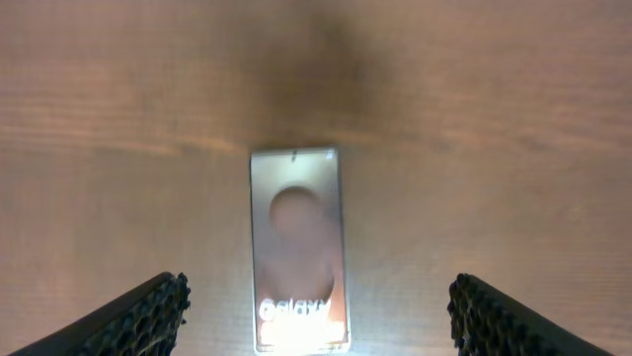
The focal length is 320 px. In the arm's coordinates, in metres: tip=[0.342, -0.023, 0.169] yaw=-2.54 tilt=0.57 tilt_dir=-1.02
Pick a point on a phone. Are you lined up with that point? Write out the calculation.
Phone: at (297, 246)
Where the gripper would land: (310, 242)
Error right in the image ≈ -0.011 m
Error up in the image ≈ -0.003 m
Image right, in the arm's axes = (cos(yaw), sin(yaw)) = (cos(-2.54), sin(-2.54)) = (-0.824, -0.566)
Image up, in the arm's axes = (-sin(yaw), cos(yaw)) = (0.566, -0.824)
Move = error right · image right + error up · image up = -0.011 · (-0.824, -0.566) + (-0.003) · (0.566, -0.824) = (0.007, 0.009) m
New position = tip + move = (0.342, -0.023) + (0.007, 0.009) = (0.349, -0.014) m
Distance to move = √(0.007² + 0.009²) = 0.011 m
Lined up (within 0.02 m)? 0.011 < 0.02, so yes
